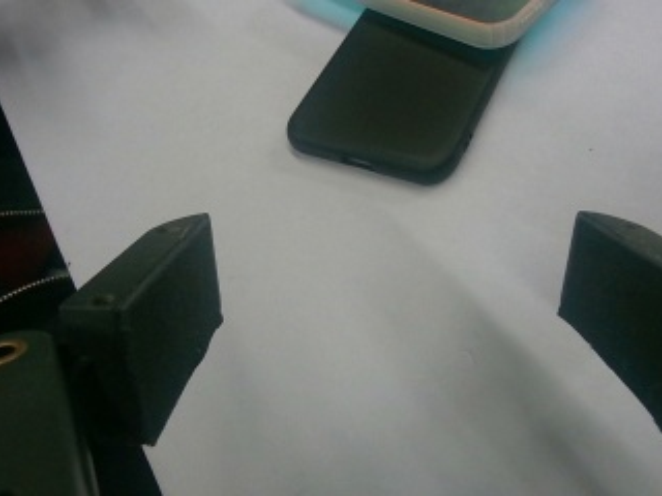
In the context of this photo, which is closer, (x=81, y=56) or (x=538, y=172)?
(x=538, y=172)

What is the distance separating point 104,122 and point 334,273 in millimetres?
176

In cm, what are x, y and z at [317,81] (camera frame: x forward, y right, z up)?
(20.5, -0.6, 7.6)

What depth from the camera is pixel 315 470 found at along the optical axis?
135 millimetres

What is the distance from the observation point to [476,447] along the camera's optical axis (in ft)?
0.41

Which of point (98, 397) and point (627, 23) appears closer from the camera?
point (98, 397)

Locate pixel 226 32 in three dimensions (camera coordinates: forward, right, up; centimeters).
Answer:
(26.5, -6.0, 12.6)

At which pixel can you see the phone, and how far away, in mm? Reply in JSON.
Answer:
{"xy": [398, 102], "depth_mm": 183}

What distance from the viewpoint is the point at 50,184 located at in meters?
0.25

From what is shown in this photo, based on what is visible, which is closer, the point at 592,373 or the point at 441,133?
the point at 592,373

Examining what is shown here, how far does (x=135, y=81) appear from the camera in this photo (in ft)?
0.88

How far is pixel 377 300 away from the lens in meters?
0.15

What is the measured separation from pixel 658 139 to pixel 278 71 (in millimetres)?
173

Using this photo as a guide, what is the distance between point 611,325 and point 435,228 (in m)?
0.08

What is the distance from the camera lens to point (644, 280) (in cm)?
7.3

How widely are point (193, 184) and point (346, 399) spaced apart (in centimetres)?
12.4

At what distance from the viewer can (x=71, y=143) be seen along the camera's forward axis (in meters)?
0.26

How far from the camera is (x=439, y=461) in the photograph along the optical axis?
12.5 cm
